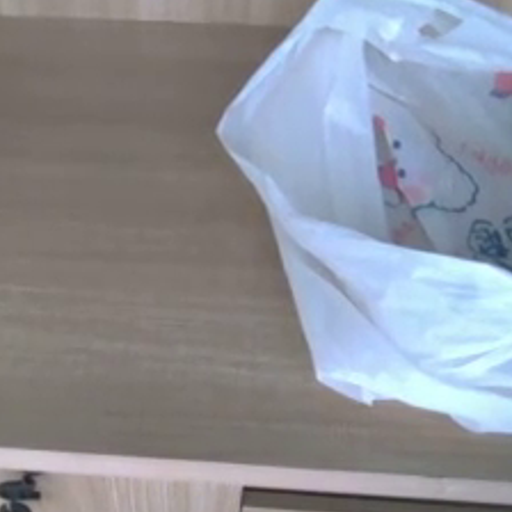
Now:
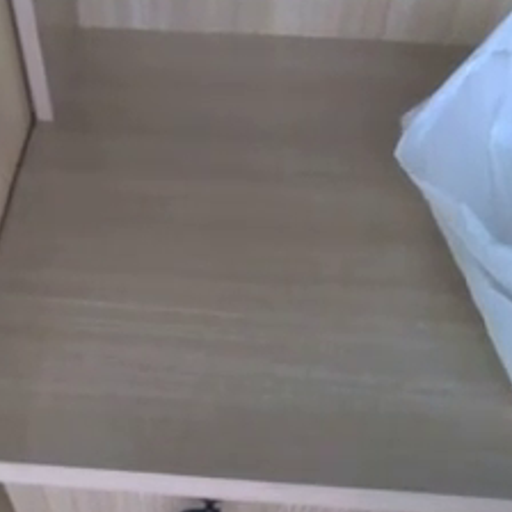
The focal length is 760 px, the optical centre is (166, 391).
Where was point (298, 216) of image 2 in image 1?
[139, 196]
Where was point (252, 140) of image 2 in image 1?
[106, 123]
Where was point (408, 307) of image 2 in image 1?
[234, 283]
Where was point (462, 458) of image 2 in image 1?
[266, 428]
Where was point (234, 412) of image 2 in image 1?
[47, 385]
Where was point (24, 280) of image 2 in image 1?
out of view
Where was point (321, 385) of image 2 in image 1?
[137, 358]
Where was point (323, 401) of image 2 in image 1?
[137, 374]
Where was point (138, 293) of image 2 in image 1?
out of view
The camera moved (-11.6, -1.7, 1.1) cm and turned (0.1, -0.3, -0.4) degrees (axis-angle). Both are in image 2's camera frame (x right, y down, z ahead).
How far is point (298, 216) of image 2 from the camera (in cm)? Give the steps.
Match in image 1: (139, 196)
Lens distortion: small
With the camera's turn undone = (139, 196) rotated by (-0.1, 0.3, 0.4) degrees = (144, 197)
Shift in x = 144 - 298 = -154 px
Pixels from centre = 144 - 166 = -22 px
Depth = (focal length × move right - pixels from centre × move ahead) / shift = (760 × (-11.6) - (-22) × 1.1) / (-154) = (-8816 - (-24.2)) / (-154) = -8791.8 / (-154) = 57.1 cm
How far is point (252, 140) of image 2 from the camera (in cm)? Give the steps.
Match in image 1: (106, 123)
Lens distortion: small
With the camera's turn undone = (106, 123) rotated by (-0.1, 0.3, 0.4) degrees = (112, 124)
Shift in x = 112 - 252 = -140 px
Pixels from centre = 112 - 166 = -54 px
Depth = (focal length × move right - pixels from centre × move ahead) / shift = (760 × (-11.6) - (-54) × 1.1) / (-140) = (-8816 - (-59.4)) / (-140) = -8756.6 / (-140) = 62.5 cm
